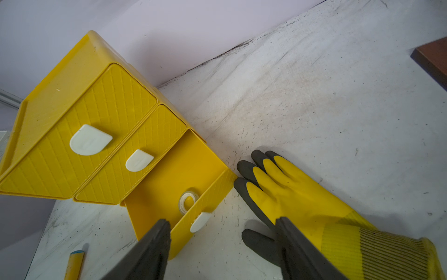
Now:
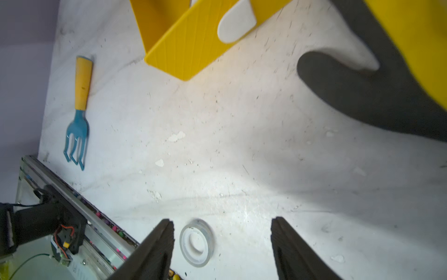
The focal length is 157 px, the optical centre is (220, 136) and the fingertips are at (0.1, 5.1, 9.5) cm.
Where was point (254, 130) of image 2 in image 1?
out of view
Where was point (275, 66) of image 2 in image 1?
[231, 235]
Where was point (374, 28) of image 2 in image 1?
[266, 220]
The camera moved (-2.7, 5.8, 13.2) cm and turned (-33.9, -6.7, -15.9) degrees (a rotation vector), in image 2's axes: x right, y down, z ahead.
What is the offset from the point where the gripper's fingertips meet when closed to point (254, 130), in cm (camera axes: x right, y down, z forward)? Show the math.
Match in image 1: out of view, so can't triangulate
Depth by eye ≈ 17.4 cm
Right of the camera = (x - centre x) * depth / focal length = (254 - 220) * 17.4 / 157 = 3.8 cm
Down from the camera = (y - centre y) * depth / focal length = (130 - 136) * 17.4 / 157 = -0.7 cm
Offset = (right, down, depth) - fingertips = (3.8, -0.7, 17.4) - (0.1, 5.1, 9.5) = (3.7, -5.8, 7.9) cm
Is that point where the fingertips would close? no
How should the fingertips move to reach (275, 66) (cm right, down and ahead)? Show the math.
Match in image 1: (231, 235)
Lens distortion: small, but non-square pixels can throw off triangulation
Depth by eye ≈ 16.7 cm
Right of the camera ≈ 5.8 cm
Down from the camera ≈ -7.0 cm
Offset = (right, down, depth) - fingertips = (5.8, -7.0, 16.7) - (0.1, 5.1, 9.5) = (5.7, -12.1, 7.2) cm
Is that point where the fingertips would close? no
